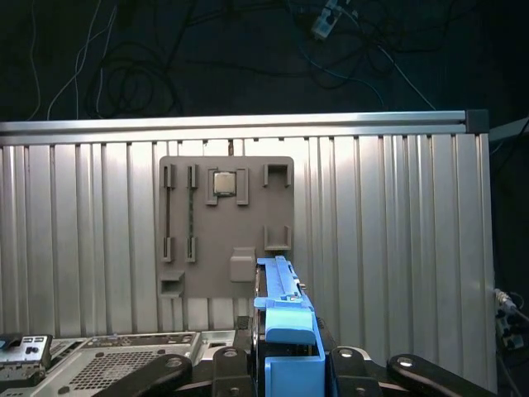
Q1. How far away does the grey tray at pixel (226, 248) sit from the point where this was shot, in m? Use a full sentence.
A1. The distance from the camera to the grey tray at pixel (226, 248) is 0.502 m.

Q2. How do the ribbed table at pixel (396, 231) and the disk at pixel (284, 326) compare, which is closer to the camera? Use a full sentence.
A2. Checking the ribbed table at pixel (396, 231) against the disk at pixel (284, 326), the one with less depth is the disk.

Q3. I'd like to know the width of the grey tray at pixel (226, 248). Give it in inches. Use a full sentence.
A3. Side to side, the width of the grey tray at pixel (226, 248) is about 7.9 in.

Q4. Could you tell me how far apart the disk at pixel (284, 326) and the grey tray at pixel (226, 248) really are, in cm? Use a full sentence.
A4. The distance of the disk at pixel (284, 326) from the grey tray at pixel (226, 248) is about 40.0 cm.

